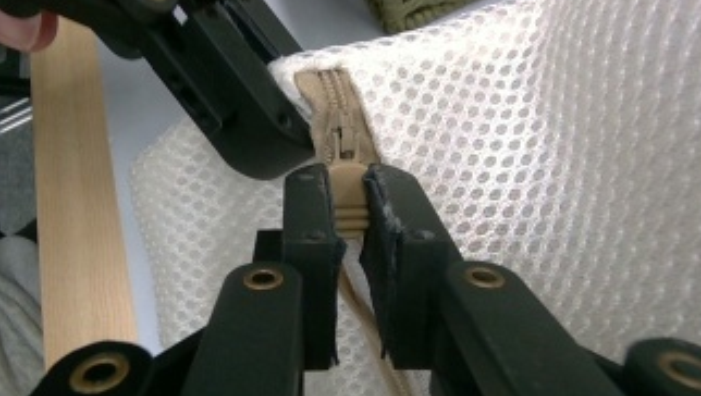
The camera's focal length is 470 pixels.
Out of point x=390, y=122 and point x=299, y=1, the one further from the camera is point x=299, y=1.
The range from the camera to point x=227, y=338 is 5.6 centimeters.
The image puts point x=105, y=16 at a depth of 9.3 centimeters.
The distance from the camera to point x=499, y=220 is 10.6 centimeters.
